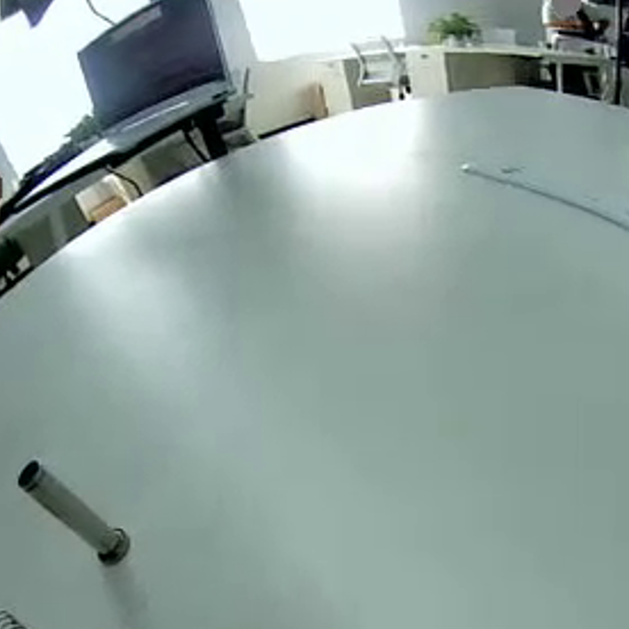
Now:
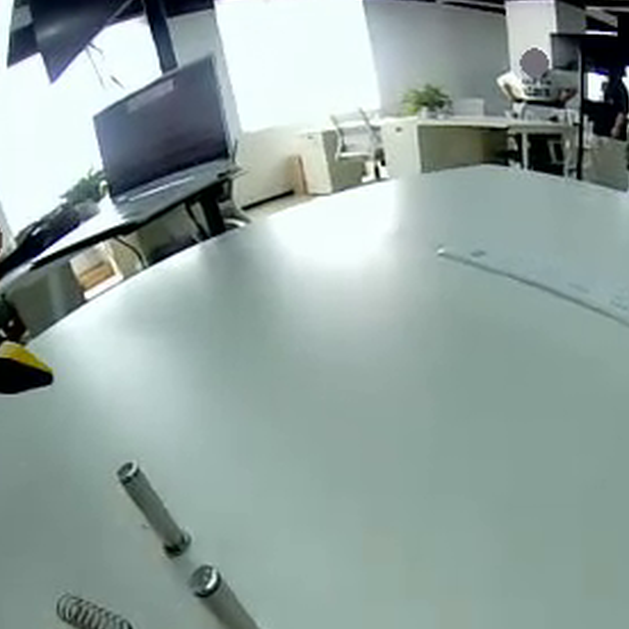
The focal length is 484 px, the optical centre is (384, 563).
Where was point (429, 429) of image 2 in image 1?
[443, 389]
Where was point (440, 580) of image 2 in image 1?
[446, 621]
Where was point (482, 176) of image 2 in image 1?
[515, 95]
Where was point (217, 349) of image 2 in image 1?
[191, 285]
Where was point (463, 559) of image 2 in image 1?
[480, 591]
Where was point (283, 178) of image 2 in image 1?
[303, 106]
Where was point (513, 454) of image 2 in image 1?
[557, 431]
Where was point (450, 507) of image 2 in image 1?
[465, 507]
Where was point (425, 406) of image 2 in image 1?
[438, 356]
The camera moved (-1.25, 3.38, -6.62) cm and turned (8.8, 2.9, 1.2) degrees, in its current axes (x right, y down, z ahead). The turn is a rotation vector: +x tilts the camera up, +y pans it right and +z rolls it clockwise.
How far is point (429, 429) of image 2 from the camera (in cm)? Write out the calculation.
Match in image 1: (443, 389)
Lens distortion: too large to triangulate
Depth ≈ 27.2 cm
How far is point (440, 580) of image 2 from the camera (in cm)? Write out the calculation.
Match in image 1: (446, 621)
Lens distortion: small
Corrected for the turn = (446, 621) rotated by (-8.8, -2.9, -1.2) degrees = (425, 697)
Parallax in y = 697 - 580 = 117 px
Pixels from centre = 697 - 563 = 134 px
Depth = (focal length × move down - pixels from centre × move ahead) / parallax = (484 × 3.38 - 134 × (-6.62)) / 117 = (1635.92 - (-887.08)) / 117 = 2523 / 117 = 21.6 cm
